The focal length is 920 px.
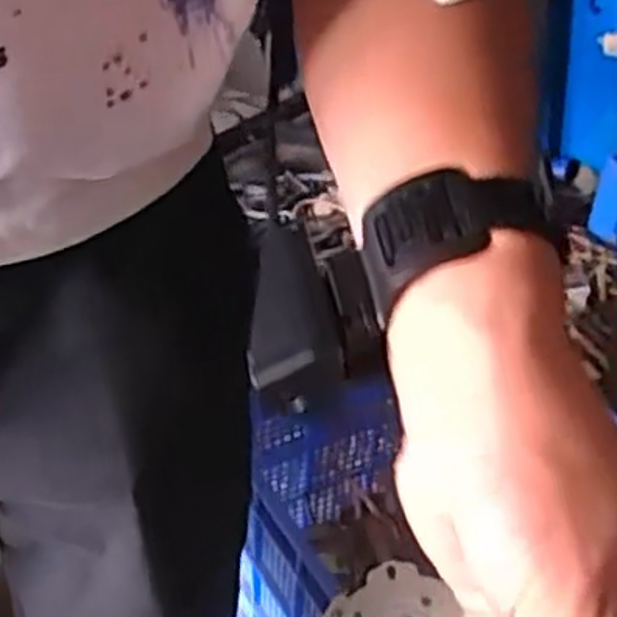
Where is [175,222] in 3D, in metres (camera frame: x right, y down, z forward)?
(-0.072, -0.045, 0.494)

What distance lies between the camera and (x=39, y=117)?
314mm

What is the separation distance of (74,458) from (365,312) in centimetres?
27.4

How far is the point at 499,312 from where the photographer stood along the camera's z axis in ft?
0.850

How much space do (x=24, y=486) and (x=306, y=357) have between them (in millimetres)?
311

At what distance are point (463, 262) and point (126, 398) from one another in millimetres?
278

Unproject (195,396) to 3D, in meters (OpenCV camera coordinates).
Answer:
(-0.068, 0.053, 0.544)

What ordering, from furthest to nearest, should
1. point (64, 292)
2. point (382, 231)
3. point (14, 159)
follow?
point (64, 292) > point (14, 159) > point (382, 231)

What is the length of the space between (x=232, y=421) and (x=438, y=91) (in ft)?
1.031

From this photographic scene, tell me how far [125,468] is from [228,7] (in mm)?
282

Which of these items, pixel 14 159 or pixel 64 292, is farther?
pixel 64 292

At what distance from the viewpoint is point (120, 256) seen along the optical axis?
48.6cm

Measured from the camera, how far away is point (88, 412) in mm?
499

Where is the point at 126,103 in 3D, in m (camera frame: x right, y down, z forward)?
(-0.067, -0.074, 0.338)

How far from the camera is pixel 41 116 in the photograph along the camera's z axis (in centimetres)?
31.4

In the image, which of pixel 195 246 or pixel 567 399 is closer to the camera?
pixel 567 399

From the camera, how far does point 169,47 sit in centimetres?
32.9

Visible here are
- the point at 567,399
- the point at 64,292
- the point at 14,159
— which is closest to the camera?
the point at 567,399

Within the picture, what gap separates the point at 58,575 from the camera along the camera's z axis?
581 mm

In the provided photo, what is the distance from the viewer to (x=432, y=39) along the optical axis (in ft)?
1.088

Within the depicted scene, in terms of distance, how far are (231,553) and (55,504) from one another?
13.3 cm

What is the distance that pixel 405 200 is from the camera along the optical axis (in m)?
0.290
